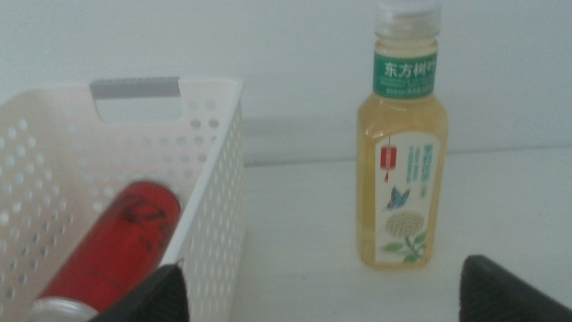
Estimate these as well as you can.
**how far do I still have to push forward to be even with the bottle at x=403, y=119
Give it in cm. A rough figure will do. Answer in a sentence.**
The forward offset of the bottle at x=403, y=119 from the gripper's fingertips along the gripper's pointing direction is 19 cm.

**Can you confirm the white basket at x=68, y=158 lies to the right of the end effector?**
No

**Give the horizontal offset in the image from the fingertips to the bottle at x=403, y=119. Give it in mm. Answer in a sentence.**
The TCP must translate sideways to align with the bottle at x=403, y=119, by 58 mm right.

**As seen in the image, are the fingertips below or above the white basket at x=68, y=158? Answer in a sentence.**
In the image, the fingertips are below the white basket at x=68, y=158.

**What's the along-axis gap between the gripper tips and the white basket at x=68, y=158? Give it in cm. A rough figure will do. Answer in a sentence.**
The forward offset of the white basket at x=68, y=158 from the gripper's fingertips along the gripper's pointing direction is 28 cm.

